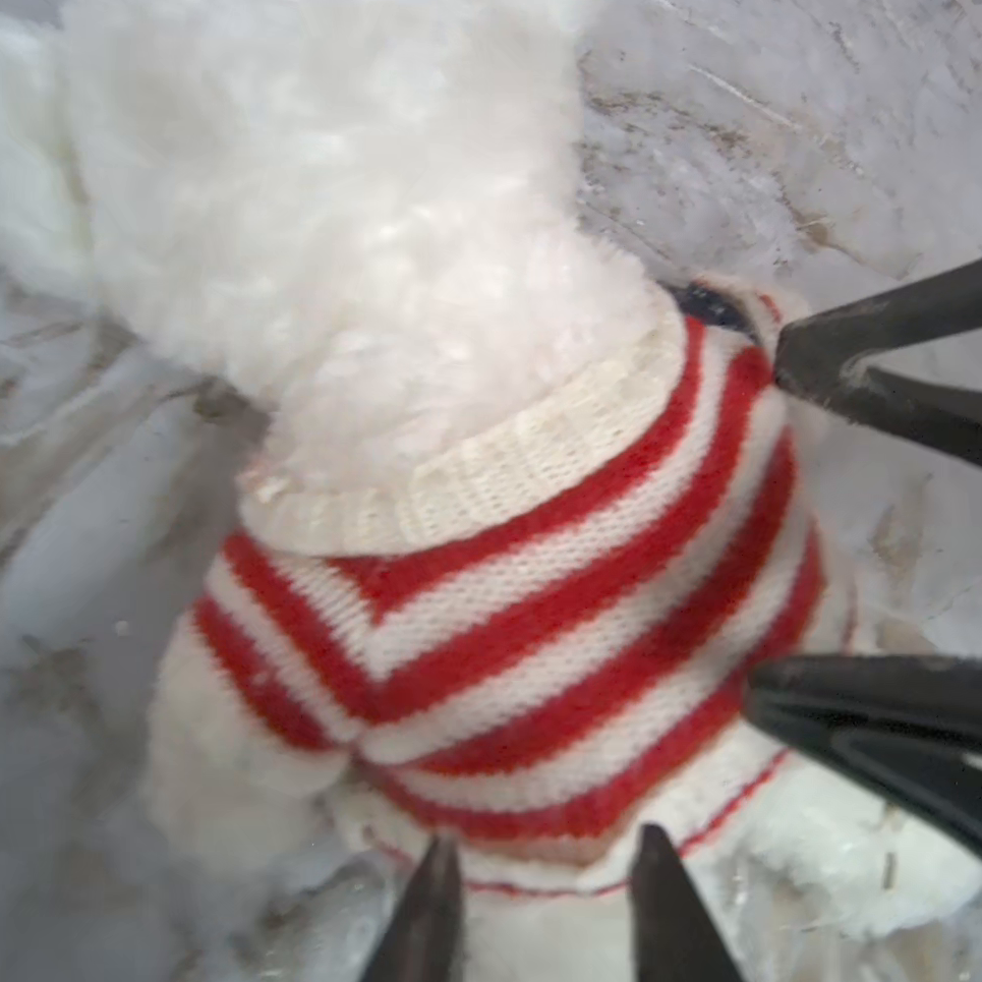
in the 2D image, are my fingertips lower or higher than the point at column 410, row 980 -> Higher.
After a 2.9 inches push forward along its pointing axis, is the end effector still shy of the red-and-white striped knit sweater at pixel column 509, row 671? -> Nope.
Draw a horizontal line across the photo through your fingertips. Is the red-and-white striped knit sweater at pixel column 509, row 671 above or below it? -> Above.
